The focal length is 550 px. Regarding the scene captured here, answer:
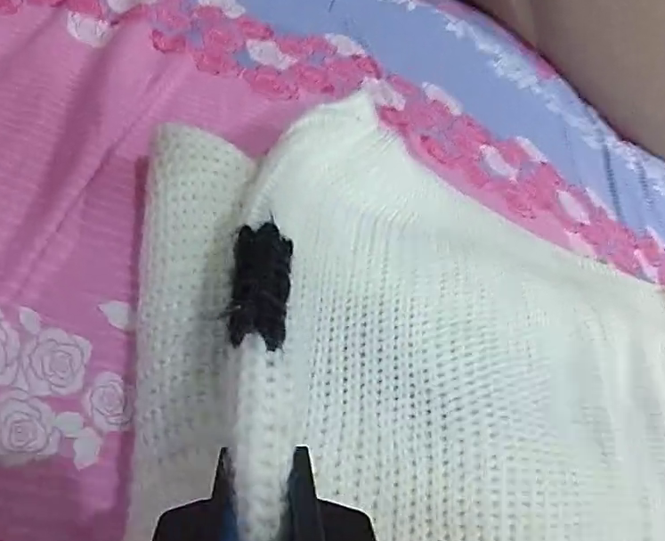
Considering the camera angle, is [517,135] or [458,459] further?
[517,135]

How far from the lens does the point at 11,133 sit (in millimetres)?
199

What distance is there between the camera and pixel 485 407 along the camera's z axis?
0.202 m

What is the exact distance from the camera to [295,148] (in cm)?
23.4

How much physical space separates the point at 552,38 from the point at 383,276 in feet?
1.806

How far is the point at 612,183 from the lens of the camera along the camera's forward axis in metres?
0.540

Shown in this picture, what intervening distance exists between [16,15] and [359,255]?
9.32 inches

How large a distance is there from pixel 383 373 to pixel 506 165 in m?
0.283

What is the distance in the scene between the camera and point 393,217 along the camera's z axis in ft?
0.826

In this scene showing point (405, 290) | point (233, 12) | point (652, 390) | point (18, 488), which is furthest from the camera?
point (233, 12)

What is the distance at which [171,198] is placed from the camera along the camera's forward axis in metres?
0.199

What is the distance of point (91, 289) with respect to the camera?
17.7 centimetres

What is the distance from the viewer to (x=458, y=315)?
22.7 centimetres

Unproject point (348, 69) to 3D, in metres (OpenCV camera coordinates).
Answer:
(0.014, -0.145, 0.380)

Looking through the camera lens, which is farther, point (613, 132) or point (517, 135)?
point (613, 132)

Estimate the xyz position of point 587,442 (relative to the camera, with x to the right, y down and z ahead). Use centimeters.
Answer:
(12.0, 7.5, 22.5)

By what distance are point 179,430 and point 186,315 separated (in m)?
0.040

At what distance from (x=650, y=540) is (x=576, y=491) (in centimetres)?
6.5

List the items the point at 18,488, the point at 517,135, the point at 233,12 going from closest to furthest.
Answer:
the point at 18,488 → the point at 233,12 → the point at 517,135

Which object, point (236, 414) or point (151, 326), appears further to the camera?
point (151, 326)

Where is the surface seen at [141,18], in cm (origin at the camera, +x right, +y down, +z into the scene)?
(-11.1, -15.7, 29.8)

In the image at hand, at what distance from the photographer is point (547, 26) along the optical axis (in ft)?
1.952

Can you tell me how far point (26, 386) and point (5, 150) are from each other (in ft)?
0.346
